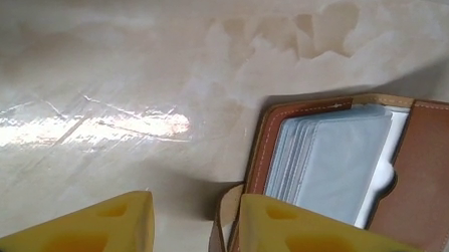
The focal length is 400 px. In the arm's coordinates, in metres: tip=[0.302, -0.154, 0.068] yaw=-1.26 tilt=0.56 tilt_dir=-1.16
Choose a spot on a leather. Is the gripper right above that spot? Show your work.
Leather: pixel (447, 139)
Spot straight below the gripper: (113, 113)
Offset right in the picture ≈ 0.181 m
Offset up in the picture ≈ -0.054 m
Picture right, in the arm's axes = (cos(yaw), sin(yaw)) = (cos(-1.26), sin(-1.26)) = (0.306, -0.952)
Picture up, in the arm's axes = (-sin(yaw), cos(yaw)) = (0.952, 0.306)
Move = offset right × picture right + offset up × picture up = 0.181 × (0.306, -0.952) + (-0.054) × (0.952, 0.306) = (0.004, -0.189) m
New position = tip + move = (0.302, -0.154) + (0.004, -0.189) = (0.306, -0.343) m
Distance to move = √(0.004² + (-0.189)²) = 0.189 m
Lined up (within 0.02 m)? 0.189 ≥ 0.02, so no
